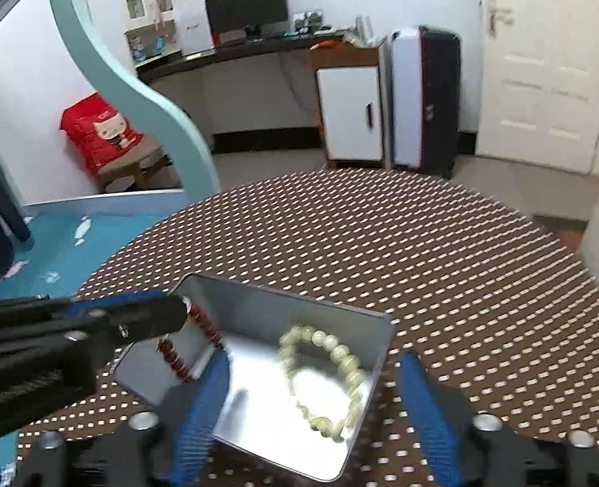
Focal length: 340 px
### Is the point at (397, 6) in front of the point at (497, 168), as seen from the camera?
Yep

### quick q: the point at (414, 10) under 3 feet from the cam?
Nope

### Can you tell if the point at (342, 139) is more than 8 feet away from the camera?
Nope

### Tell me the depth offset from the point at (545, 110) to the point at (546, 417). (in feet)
-4.5

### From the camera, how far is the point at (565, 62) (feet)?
4.2

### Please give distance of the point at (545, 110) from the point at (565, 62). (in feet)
1.1

